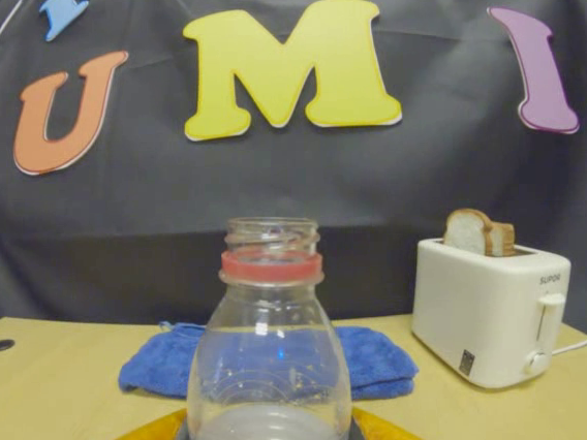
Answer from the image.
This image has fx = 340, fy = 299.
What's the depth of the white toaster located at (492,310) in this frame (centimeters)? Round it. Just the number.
28
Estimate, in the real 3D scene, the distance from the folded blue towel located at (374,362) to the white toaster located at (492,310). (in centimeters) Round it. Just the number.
15
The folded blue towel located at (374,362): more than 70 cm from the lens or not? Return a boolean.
False
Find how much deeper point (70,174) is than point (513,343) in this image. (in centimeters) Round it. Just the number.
27
